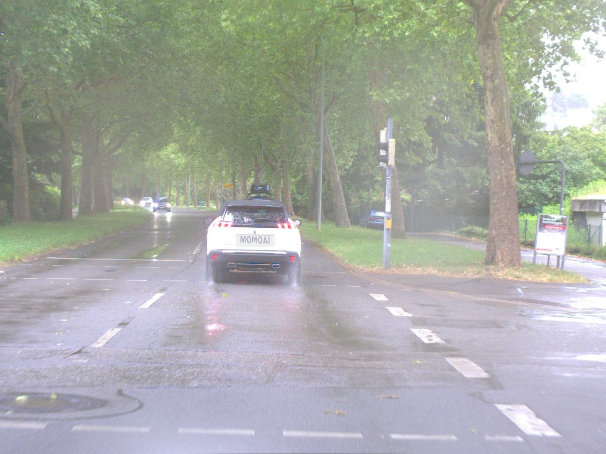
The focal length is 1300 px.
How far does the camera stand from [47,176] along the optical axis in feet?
216

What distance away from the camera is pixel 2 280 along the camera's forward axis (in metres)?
23.0

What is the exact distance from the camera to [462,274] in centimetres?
2745

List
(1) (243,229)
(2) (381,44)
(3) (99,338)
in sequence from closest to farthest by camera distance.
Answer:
(3) (99,338)
(1) (243,229)
(2) (381,44)

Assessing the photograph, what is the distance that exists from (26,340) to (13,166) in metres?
53.6

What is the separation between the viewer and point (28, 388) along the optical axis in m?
10.4

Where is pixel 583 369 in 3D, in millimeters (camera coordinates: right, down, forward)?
(2773, 1403, 12835)

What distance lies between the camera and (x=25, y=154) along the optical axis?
6497cm

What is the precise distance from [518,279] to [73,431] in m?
18.9

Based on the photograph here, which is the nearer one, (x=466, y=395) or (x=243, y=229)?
(x=466, y=395)

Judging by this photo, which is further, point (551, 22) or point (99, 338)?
point (551, 22)

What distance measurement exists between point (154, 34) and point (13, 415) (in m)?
41.2

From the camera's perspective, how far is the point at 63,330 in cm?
1485

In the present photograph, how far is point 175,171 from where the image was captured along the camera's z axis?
23.1 m

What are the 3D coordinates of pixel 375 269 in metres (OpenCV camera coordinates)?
(1.59, 0.94, 28.62)

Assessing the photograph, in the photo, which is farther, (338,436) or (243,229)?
(243,229)

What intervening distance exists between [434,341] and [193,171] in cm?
908

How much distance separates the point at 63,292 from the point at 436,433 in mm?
12464

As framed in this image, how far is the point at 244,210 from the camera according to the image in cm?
2330

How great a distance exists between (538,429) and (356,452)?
65.0 inches

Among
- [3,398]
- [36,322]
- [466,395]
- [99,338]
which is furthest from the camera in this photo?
[36,322]

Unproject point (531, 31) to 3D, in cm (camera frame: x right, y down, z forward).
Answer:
(613, -520, 3478)

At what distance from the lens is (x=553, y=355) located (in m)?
13.8
